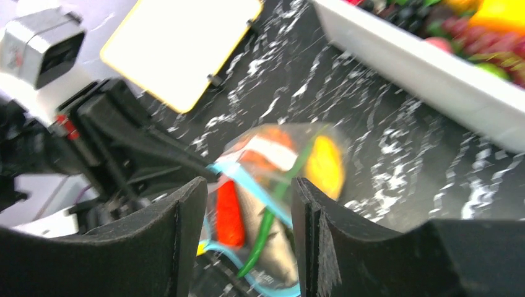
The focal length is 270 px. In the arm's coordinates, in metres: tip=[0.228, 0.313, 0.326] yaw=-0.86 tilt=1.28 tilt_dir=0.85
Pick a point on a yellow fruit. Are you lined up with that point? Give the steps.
Yellow fruit: at (323, 168)
Going straight down, the gripper lands at: (334, 228)
Error right in the image ≈ 0.003 m
Error up in the image ≈ 0.077 m
Image right, in the arm's axes = (cos(yaw), sin(yaw)) = (cos(-0.86), sin(-0.86)) = (0.652, -0.758)
Image up, in the arm's axes = (-sin(yaw), cos(yaw)) = (0.758, 0.652)
Move = error right × image right + error up × image up = 0.003 × (0.652, -0.758) + 0.077 × (0.758, 0.652) = (0.060, 0.048) m
New position = tip + move = (0.228, 0.313) + (0.060, 0.048) = (0.288, 0.361) m
Distance to move = √(0.060² + 0.048²) = 0.077 m
Lined up (within 0.02 m)? 0.077 ≥ 0.02, so no
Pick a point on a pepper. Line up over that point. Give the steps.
Pepper: at (309, 148)
Going straight down, the gripper lands at: (334, 228)
Error right in the image ≈ -0.016 m
Error up in the image ≈ 0.110 m
Image right, in the arm's axes = (cos(yaw), sin(yaw)) = (cos(-0.86), sin(-0.86)) = (0.652, -0.758)
Image up, in the arm's axes = (-sin(yaw), cos(yaw)) = (0.758, 0.652)
Move = error right × image right + error up × image up = -0.016 × (0.652, -0.758) + 0.110 × (0.758, 0.652) = (0.073, 0.084) m
New position = tip + move = (0.228, 0.313) + (0.073, 0.084) = (0.301, 0.397) m
Distance to move = √(0.073² + 0.084²) = 0.111 m
Lined up before moving (within 0.02 m)? 0.111 ≥ 0.02, so no
